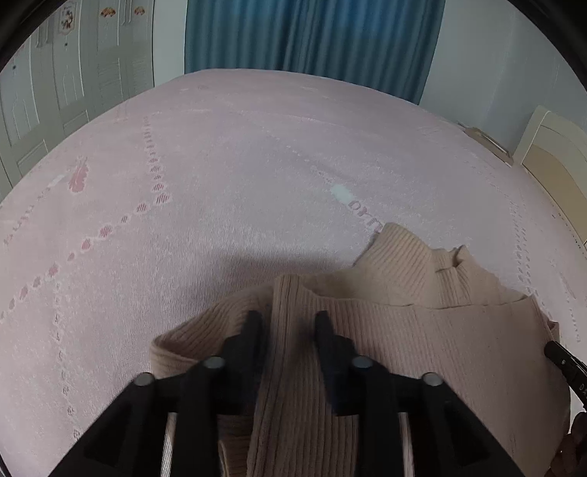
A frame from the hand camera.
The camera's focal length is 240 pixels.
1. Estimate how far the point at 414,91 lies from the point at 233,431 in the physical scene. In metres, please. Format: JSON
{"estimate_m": 2.112}
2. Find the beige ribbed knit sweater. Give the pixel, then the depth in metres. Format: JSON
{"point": [426, 337], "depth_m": 0.138}
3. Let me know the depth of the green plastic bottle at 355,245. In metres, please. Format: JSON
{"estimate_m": null}
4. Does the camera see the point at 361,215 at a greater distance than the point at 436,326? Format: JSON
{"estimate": true}
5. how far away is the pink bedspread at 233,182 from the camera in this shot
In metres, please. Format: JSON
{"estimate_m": 0.257}
